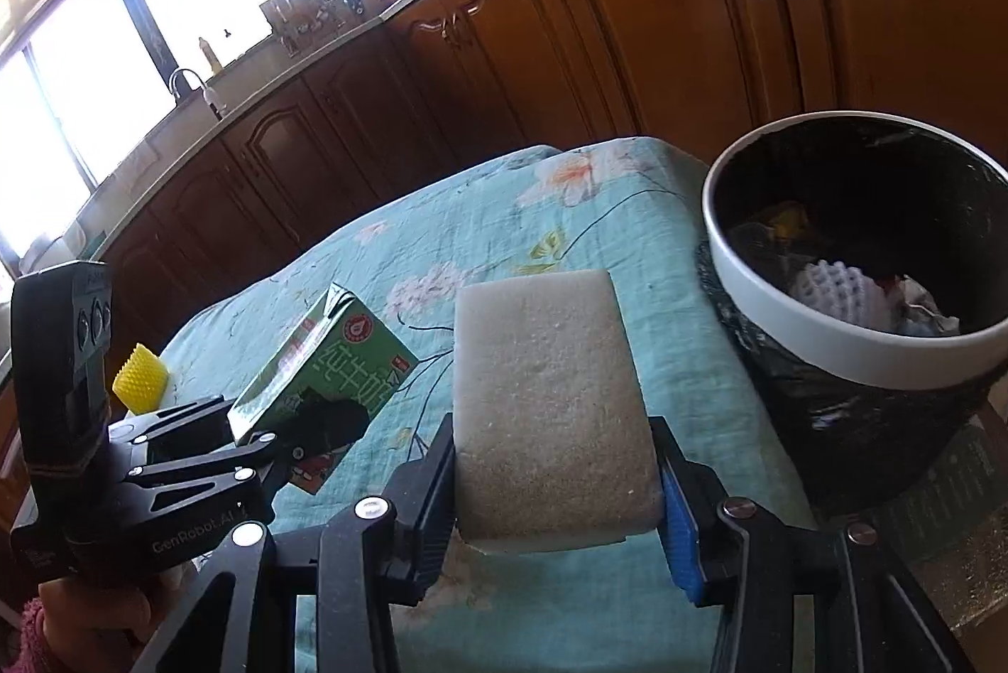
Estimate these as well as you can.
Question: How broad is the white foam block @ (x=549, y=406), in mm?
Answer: 49 mm

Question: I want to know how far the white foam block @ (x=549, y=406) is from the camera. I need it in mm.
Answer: 109 mm

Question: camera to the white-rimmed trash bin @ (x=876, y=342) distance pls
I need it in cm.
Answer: 12.4 cm

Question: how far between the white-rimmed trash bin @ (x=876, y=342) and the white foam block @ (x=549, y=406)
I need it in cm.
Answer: 11.8 cm

